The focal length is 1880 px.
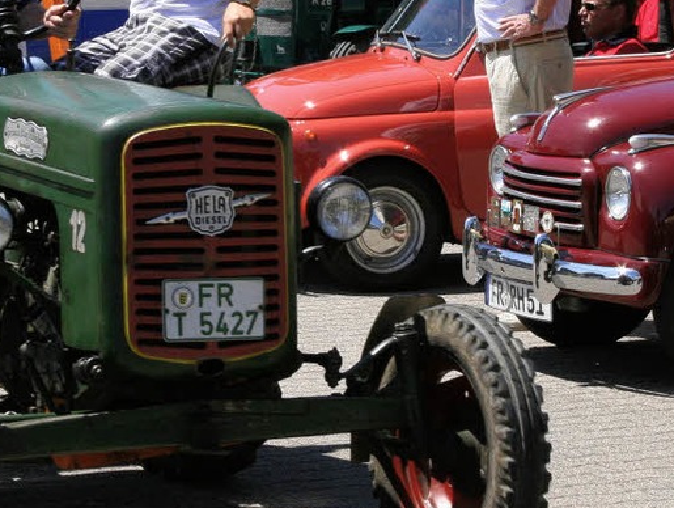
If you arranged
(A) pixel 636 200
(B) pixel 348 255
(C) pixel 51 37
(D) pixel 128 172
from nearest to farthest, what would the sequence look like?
(D) pixel 128 172 < (C) pixel 51 37 < (A) pixel 636 200 < (B) pixel 348 255

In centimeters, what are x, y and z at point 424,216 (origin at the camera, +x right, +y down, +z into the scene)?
(45, -19, 974)

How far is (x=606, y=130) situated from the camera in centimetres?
780

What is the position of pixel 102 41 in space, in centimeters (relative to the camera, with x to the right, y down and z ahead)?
(-73, -66, 581)

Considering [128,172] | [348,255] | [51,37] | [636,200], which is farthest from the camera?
[348,255]

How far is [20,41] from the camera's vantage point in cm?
565

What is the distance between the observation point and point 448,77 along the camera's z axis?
385 inches

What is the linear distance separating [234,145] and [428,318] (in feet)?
2.52

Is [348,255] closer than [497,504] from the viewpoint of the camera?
No

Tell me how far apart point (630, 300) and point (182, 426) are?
3.12 metres

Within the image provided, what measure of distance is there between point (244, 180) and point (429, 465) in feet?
3.19

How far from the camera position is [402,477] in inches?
209

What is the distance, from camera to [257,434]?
4.93 metres

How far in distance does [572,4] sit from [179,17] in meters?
4.33

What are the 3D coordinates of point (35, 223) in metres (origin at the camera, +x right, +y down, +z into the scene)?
(-0.84, -0.09, 5.24)

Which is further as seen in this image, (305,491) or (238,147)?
(305,491)

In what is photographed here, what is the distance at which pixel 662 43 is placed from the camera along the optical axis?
9721 millimetres

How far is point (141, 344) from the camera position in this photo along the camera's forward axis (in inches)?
192

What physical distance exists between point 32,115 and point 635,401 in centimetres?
338

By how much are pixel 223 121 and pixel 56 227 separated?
57 cm

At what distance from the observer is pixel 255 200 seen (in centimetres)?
499

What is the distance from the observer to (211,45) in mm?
5822

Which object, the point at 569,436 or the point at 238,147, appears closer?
the point at 238,147
